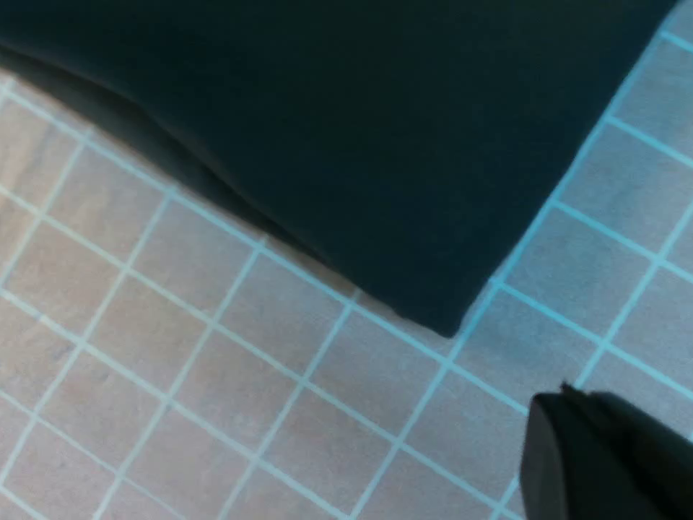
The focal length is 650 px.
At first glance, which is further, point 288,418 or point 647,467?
point 288,418

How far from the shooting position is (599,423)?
9.8 centimetres

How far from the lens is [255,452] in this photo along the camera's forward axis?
0.286m

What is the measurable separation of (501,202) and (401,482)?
0.125 metres

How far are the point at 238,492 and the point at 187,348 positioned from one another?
0.221 feet

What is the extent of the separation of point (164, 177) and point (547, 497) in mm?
244

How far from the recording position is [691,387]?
10.33 inches

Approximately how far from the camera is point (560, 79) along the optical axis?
0.266 meters

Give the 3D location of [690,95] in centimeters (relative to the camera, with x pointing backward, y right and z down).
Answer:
(-26.6, 13.7, -6.5)

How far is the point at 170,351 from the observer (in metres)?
0.292

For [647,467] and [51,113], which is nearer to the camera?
[647,467]

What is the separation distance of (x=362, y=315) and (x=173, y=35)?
0.145 m

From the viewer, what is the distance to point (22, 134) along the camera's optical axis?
304 millimetres

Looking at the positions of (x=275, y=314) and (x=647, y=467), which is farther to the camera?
(x=275, y=314)

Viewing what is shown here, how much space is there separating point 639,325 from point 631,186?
0.184ft

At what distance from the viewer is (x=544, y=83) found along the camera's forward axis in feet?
0.875

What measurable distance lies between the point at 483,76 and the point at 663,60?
0.072 metres

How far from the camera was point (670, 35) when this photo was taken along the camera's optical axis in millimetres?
268

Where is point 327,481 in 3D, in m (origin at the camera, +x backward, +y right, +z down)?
(-0.281, -0.008, 0.096)

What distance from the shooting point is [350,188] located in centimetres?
27.4

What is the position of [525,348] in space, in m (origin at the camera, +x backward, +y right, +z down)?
(-0.272, 0.074, 0.037)
